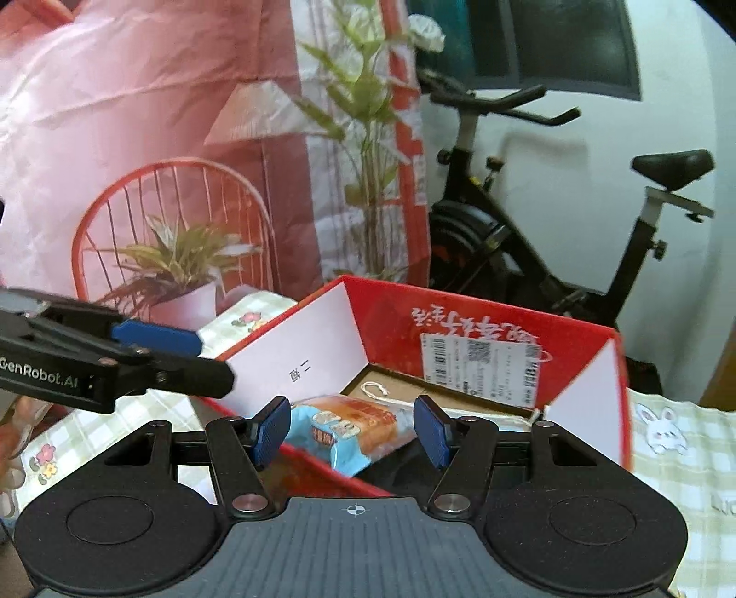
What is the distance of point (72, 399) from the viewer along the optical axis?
3.48 inches

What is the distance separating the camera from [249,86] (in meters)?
0.534

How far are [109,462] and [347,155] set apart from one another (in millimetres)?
811

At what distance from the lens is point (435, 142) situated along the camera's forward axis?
40.72 inches

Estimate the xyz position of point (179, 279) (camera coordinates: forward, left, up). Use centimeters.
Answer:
(58.7, 32.5, 7.8)

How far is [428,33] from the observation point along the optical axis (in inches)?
40.68

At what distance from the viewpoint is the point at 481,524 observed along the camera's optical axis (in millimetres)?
50

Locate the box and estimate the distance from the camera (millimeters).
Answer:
[483,308], 319 millimeters

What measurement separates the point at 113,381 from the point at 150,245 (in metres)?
0.533

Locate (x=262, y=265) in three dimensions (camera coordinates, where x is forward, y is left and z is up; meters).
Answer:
(0.709, 0.189, 0.119)

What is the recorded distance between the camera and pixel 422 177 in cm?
93.5

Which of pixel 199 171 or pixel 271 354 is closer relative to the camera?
pixel 271 354

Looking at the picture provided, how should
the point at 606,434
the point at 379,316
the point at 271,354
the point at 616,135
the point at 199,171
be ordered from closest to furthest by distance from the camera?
the point at 606,434 < the point at 271,354 < the point at 379,316 < the point at 199,171 < the point at 616,135

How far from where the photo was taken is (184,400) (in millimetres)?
418

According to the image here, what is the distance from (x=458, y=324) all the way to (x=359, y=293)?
0.121 meters

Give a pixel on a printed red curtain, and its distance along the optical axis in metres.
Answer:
(161, 138), 0.470 metres

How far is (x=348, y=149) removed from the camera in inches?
29.37

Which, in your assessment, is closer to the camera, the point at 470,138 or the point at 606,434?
the point at 606,434

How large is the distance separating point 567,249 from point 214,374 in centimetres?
124.0
